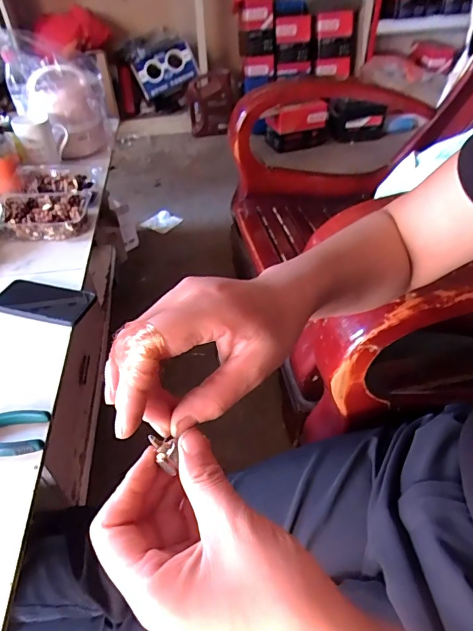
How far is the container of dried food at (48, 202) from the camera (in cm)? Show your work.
Edge pixels: (1, 202), (91, 201)
Physical size: about 18.9 cm
Size in the image = sqrt((91 - 1)^2 + (202 - 201)^2) = 90 px
Focal length: about 420 px
Depth = focal length * physical size / size in the image = 420 * 18.9 / 90 = 88.2 cm
